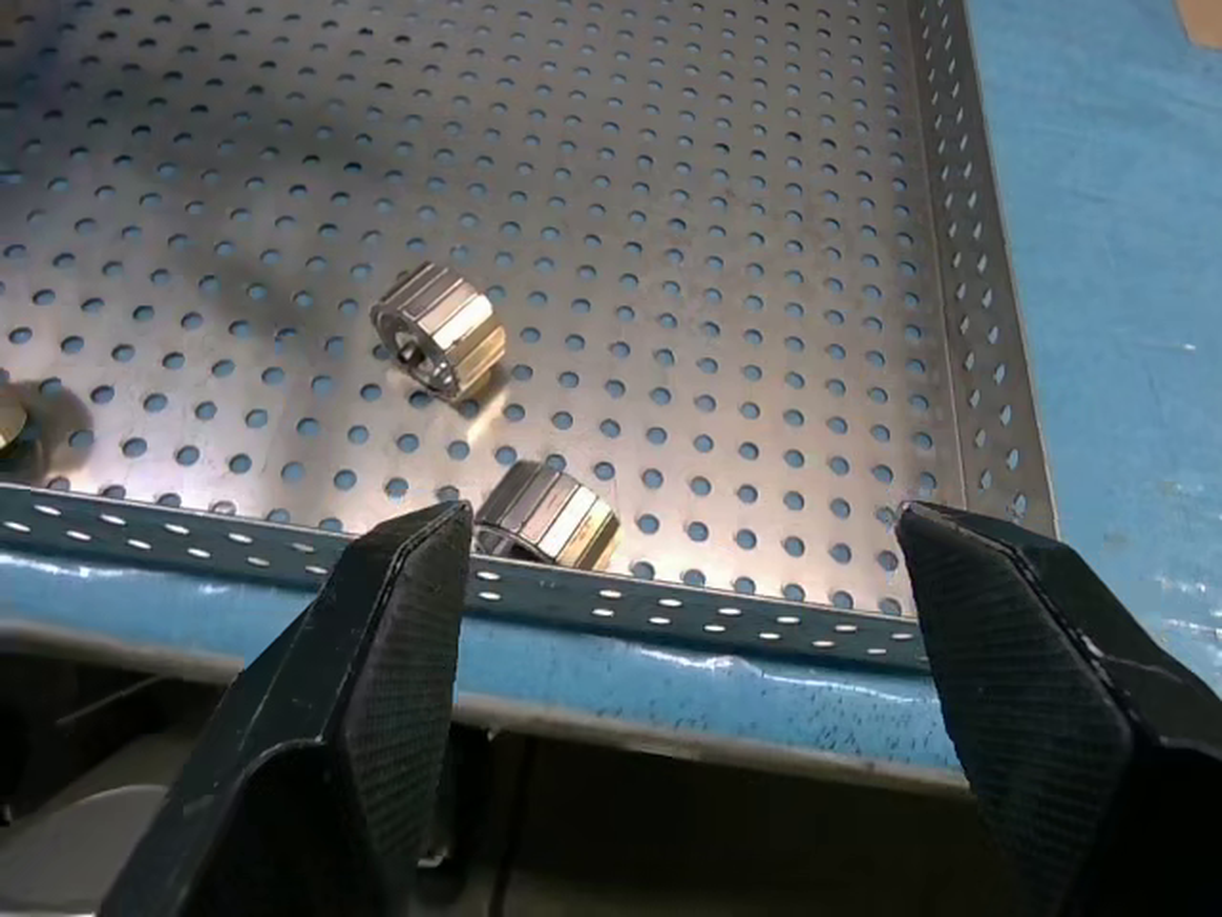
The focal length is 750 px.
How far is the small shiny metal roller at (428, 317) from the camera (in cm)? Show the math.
True size ≈ 3.5 cm
Opposite edges: (394, 286), (488, 373)
Size in pixels = √((488 − 394)² + (373 − 286)²) = 128 px
Depth = focal length × true size ÷ size in pixels = 750 × 3.5 ÷ 128 = 20.5 cm
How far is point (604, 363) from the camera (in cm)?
24.0
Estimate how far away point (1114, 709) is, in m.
0.061
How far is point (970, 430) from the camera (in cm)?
24.0
